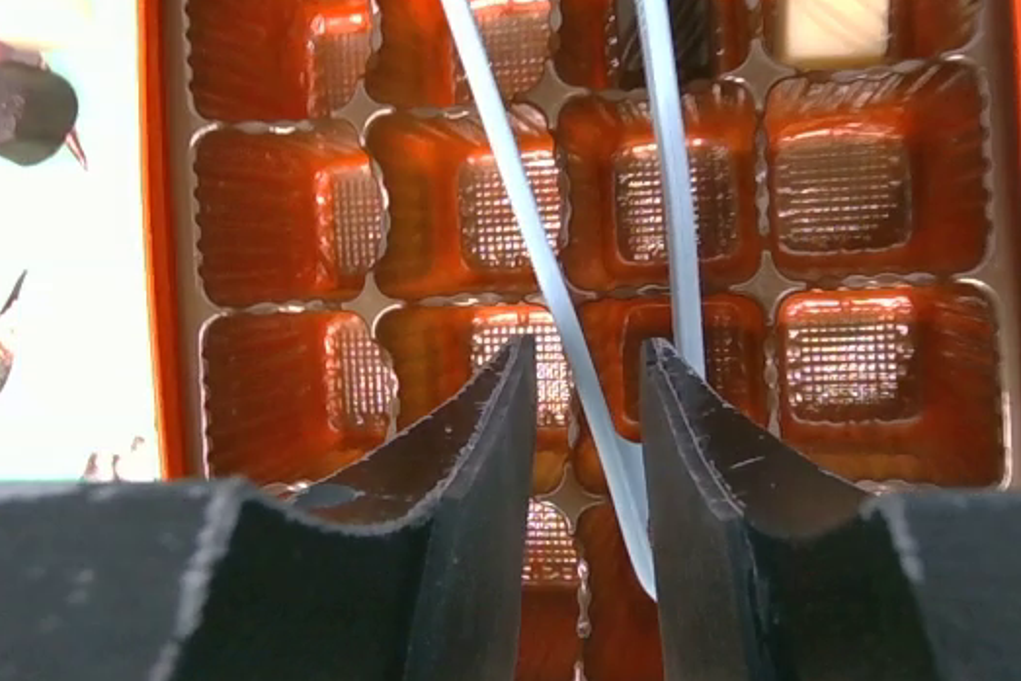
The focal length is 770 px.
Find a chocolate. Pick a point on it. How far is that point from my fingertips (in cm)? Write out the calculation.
Where the fingertips would meet: pixel (586, 350), depth ~ 14.9 cm
Chocolate: pixel (18, 104), depth ~ 21.8 cm
Forward = object depth - fingertip depth = 21.8 - 14.9 = 6.9 cm
Right of the fingertips ~ -16.4 cm
Down from the fingertips ~ -6.3 cm
Total distance = sqrt(forward**2 + right**2 + down**2) = sqrt(6.9**2 + (-16.4)**2 + (-6.3)**2) = 18.9 cm
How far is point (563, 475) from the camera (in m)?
0.166
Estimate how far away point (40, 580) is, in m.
0.032
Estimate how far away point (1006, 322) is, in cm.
14.1
